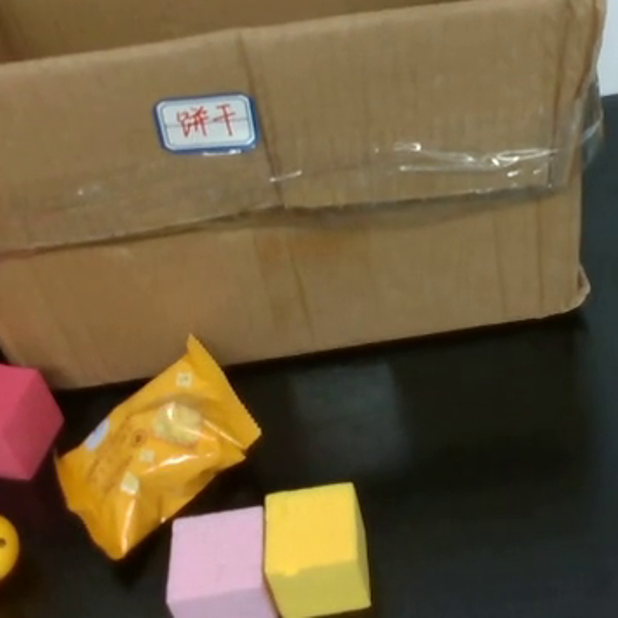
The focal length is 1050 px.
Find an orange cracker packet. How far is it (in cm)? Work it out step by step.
Pixel: (185, 427)
Edge pixels: (118, 406), (192, 498)
Apparent size = √((192 - 118)² + (498 - 406)²) = 118 px
Real size ≈ 5.3 cm
Distance from the camera = focal length · real size / apparent size = 1050 · 5.3 / 118 = 47.2 cm
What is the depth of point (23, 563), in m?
0.454
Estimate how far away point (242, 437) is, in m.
0.468
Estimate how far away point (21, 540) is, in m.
0.463
